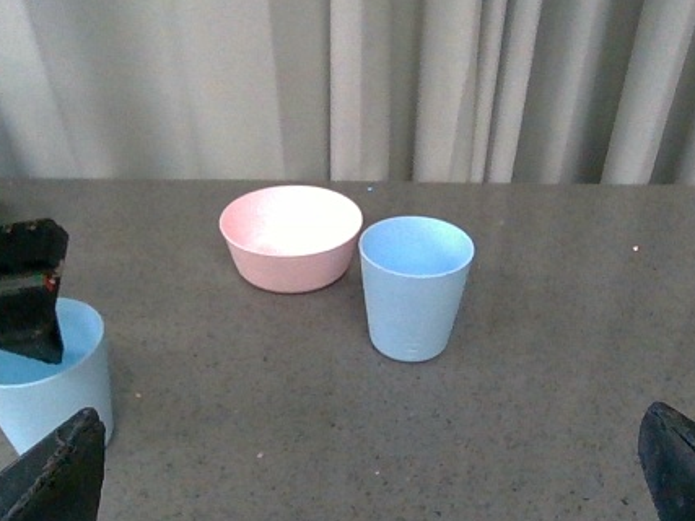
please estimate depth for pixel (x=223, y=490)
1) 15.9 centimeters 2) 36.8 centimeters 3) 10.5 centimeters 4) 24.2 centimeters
2) 36.8 centimeters
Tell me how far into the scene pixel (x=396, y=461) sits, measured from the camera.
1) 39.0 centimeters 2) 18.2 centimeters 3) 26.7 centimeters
1) 39.0 centimeters
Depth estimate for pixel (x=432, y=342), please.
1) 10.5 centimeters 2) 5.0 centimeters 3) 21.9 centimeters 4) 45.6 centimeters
4) 45.6 centimeters
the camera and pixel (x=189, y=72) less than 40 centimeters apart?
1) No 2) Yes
1) No
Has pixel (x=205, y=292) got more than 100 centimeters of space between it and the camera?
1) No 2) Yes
1) No
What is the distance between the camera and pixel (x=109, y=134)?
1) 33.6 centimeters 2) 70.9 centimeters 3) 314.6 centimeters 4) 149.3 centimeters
2) 70.9 centimeters
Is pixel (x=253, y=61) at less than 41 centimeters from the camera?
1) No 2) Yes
1) No
